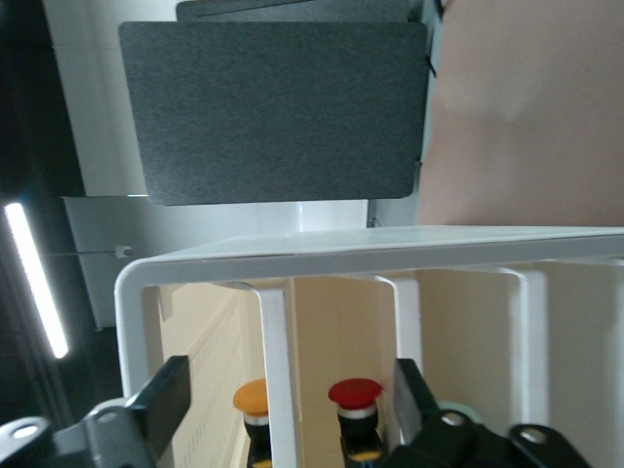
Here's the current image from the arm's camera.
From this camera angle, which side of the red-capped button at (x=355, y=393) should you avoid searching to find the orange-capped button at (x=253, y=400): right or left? right
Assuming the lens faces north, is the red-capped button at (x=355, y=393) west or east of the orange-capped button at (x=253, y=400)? east
